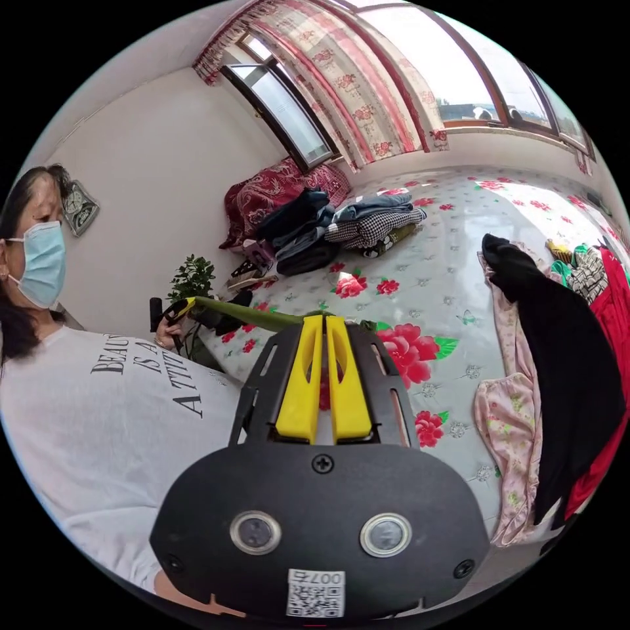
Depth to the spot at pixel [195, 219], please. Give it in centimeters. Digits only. 119.8
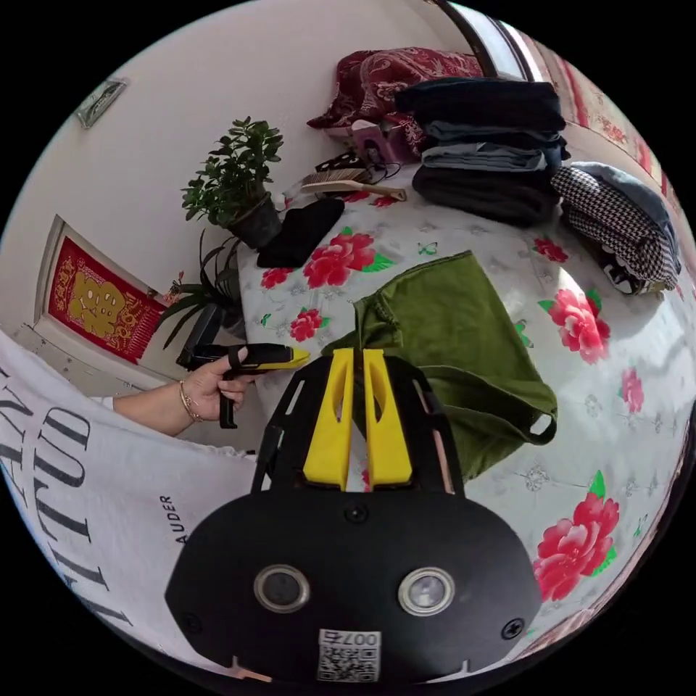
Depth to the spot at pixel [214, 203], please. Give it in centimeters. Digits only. 41.2
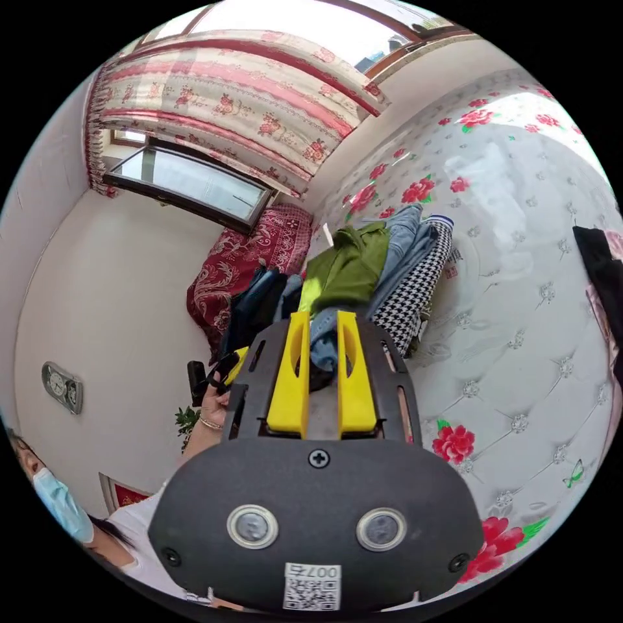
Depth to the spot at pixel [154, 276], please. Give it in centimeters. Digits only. 110.5
